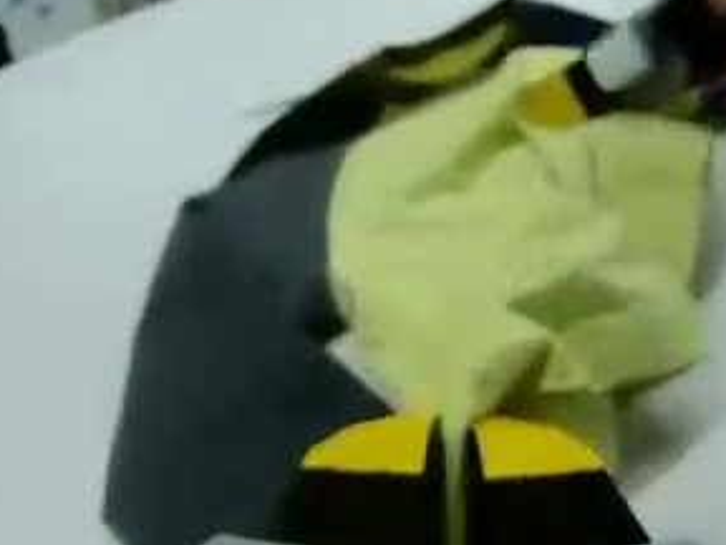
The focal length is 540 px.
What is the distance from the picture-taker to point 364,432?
108mm

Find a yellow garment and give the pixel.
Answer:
[515, 228]

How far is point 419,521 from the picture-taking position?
0.079 m

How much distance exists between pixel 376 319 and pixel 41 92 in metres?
0.612

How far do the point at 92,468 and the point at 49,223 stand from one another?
208mm

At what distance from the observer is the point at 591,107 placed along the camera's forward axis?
0.760 feet

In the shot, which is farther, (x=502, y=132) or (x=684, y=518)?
(x=502, y=132)

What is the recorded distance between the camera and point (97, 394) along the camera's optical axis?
21.4cm

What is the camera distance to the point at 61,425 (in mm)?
204

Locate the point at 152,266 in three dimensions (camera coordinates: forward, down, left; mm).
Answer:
(272, 0, 113)

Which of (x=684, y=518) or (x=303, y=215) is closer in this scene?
(x=684, y=518)

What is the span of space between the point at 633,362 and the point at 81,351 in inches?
9.26

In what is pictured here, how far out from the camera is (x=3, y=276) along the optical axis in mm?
293

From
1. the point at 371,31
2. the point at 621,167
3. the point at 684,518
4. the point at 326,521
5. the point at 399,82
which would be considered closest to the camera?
the point at 326,521

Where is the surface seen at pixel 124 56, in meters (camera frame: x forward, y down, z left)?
(0.590, -0.255, 0.310)

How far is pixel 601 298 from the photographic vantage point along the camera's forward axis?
5.61 inches

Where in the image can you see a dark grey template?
(213, 354)

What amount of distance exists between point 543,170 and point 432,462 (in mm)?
174

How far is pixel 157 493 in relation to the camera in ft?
0.549
